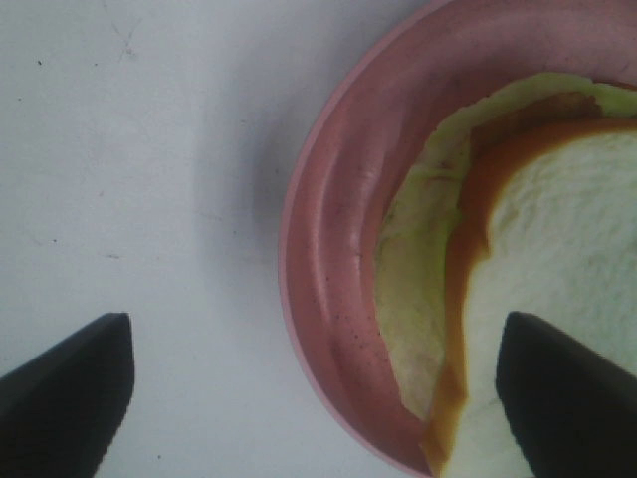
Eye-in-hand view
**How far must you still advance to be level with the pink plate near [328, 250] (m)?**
0.090 metres

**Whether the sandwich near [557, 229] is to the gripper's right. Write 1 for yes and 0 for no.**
1

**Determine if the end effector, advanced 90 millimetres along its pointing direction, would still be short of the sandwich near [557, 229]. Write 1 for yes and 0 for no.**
0

